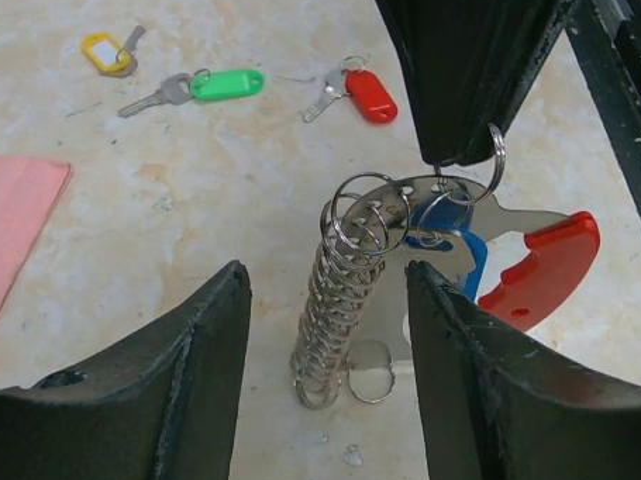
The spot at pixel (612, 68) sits 37.6 cm from the camera.
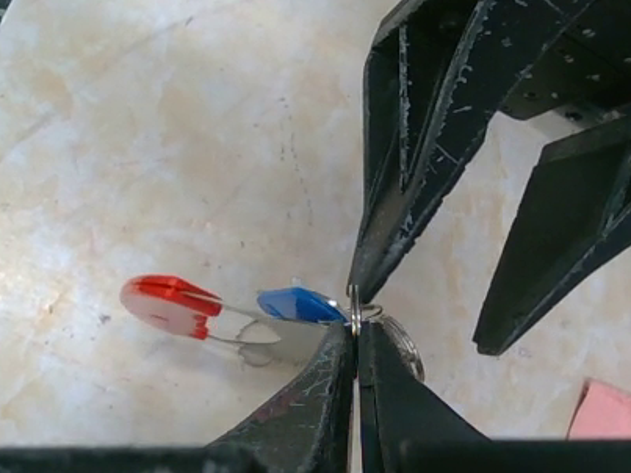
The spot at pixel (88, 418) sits 26.5 cm from the camera.
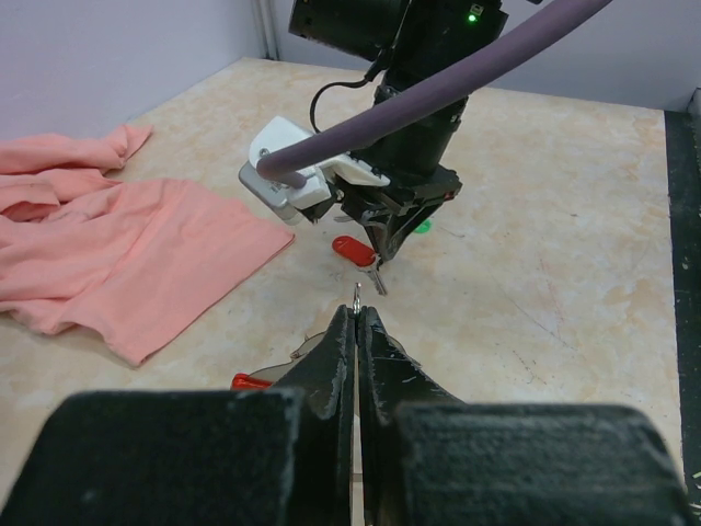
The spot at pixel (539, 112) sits 58.7 cm from the camera.
